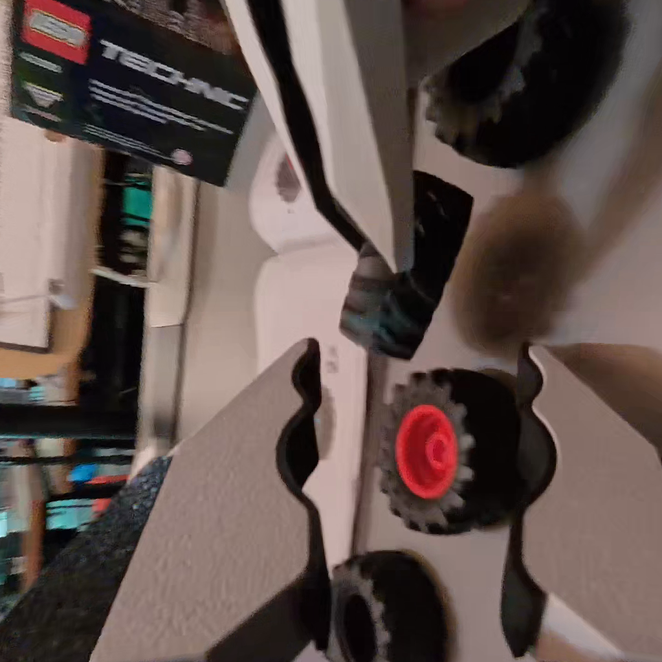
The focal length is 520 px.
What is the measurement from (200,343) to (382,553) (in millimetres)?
322

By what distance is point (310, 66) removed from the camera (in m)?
0.116

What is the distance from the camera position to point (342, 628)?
0.198m

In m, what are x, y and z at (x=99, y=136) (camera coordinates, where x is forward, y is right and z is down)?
(0.415, -0.151, -0.129)

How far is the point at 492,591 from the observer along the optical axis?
16.0cm

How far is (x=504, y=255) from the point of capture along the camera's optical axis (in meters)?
0.177

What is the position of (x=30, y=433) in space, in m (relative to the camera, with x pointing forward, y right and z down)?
(0.823, -0.417, 0.157)

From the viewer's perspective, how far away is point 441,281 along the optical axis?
149 millimetres

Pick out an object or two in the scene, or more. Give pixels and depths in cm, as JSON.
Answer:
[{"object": "empty black tyre", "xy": [380, 629], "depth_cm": 17.0}, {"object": "black set box", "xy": [118, 15], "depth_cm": 36.6}]

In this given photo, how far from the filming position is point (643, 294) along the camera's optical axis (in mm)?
129

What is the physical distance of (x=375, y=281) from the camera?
0.150 metres

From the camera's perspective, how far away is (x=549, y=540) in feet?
0.227
